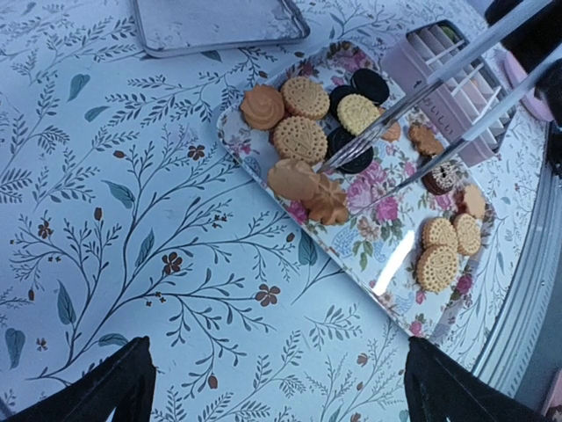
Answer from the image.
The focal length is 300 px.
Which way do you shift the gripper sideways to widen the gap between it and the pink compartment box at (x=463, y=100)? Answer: left
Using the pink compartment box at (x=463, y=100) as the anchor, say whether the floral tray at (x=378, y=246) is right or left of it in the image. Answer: left
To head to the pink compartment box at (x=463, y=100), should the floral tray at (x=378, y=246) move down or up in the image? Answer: up
